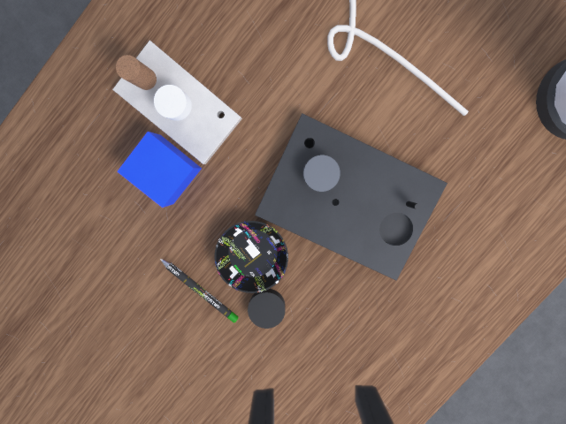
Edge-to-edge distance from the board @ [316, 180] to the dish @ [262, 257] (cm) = 0.4
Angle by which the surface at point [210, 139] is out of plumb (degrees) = 90
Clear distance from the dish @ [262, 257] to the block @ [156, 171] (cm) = 6.5
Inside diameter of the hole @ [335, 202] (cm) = 0.8
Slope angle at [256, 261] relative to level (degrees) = 0
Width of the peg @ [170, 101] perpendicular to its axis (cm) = 3.3
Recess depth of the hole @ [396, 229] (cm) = 1.0
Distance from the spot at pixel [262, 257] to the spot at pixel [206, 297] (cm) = 7.9
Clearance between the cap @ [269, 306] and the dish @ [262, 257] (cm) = 0.8
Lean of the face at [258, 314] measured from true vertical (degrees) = 90
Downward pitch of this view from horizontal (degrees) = 83
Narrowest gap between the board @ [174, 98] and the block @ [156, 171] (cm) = 0.6
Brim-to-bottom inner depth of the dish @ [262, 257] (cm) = 1.9
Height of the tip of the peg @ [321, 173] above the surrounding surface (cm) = 1.8
